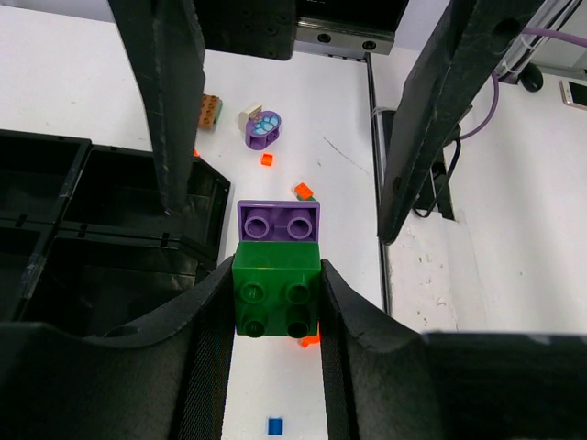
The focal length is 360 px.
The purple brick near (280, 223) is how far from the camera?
Roughly 14.1 cm
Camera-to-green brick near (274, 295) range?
Roughly 13.0 cm
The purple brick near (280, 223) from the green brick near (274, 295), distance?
Roughly 2.8 cm
